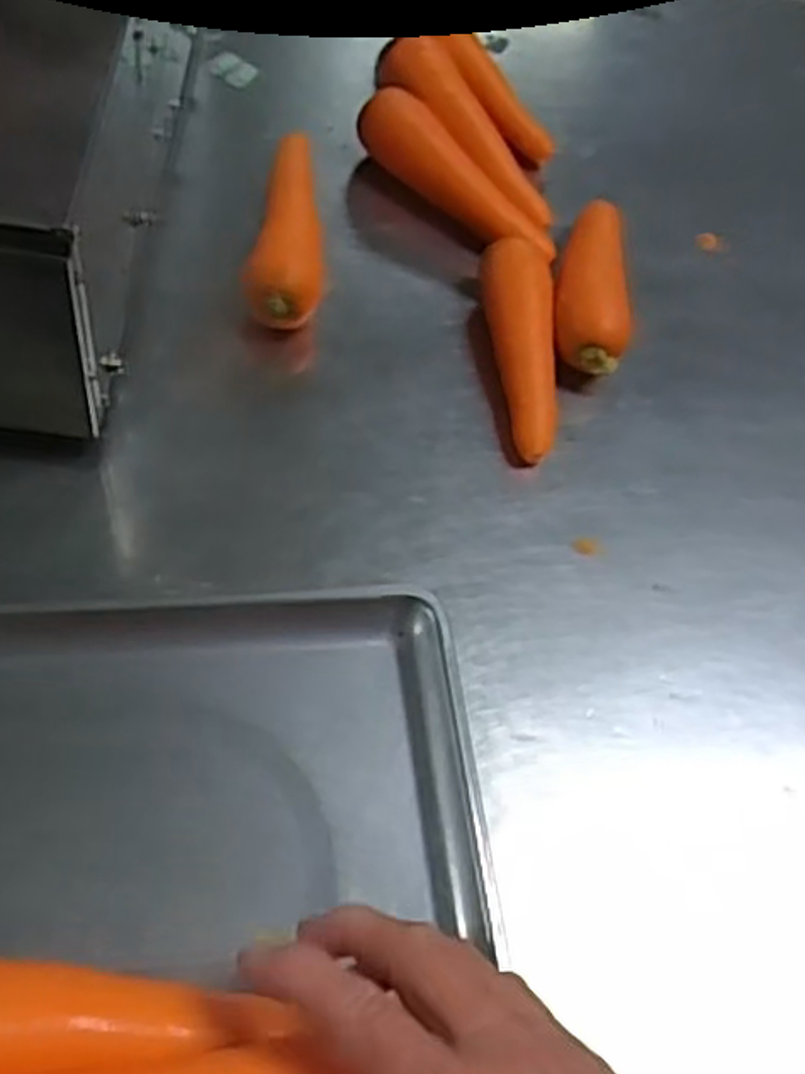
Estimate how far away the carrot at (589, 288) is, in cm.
67.2
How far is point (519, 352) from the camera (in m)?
0.62
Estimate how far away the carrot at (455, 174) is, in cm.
70.4
